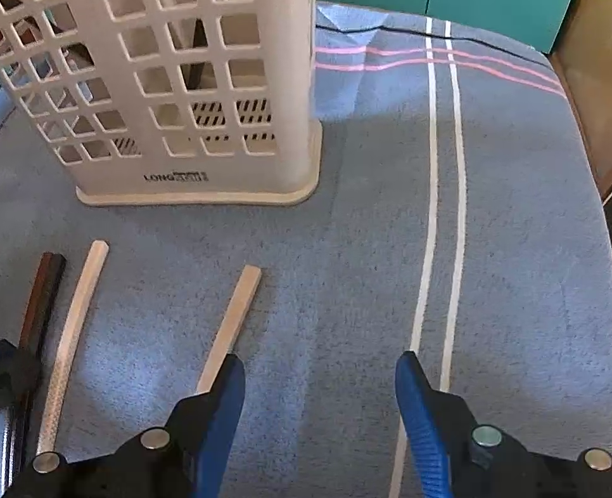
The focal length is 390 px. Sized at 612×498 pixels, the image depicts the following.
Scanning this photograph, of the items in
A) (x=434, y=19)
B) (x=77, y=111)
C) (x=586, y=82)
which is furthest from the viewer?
(x=586, y=82)

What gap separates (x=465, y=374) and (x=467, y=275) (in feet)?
0.138

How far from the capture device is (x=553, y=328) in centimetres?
13.5

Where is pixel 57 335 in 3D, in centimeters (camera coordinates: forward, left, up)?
(15.1, 11.5, -3.9)

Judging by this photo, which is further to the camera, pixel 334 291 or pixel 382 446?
pixel 334 291

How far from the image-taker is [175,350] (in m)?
0.147

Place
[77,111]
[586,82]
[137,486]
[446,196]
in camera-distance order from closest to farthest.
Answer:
[137,486] → [77,111] → [446,196] → [586,82]

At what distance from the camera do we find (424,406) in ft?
0.293

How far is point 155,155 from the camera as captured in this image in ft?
0.526

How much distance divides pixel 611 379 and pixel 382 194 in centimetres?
13.3

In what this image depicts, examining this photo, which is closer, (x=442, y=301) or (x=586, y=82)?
(x=442, y=301)

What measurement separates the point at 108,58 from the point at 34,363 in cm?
13.0

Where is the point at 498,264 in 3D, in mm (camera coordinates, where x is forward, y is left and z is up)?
(152, -82, -6)

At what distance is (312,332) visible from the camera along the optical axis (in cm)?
14.8

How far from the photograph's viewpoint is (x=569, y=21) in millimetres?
837

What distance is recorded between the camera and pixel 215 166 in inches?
6.53

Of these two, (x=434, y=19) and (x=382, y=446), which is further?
(x=434, y=19)

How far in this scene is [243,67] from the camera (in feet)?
0.419

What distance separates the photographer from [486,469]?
0.214 feet

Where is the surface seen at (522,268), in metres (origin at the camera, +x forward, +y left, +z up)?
(0.150, -0.093, -0.008)

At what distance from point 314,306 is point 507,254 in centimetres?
8.7

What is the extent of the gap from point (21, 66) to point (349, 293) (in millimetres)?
166

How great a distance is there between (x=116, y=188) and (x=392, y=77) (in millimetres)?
166
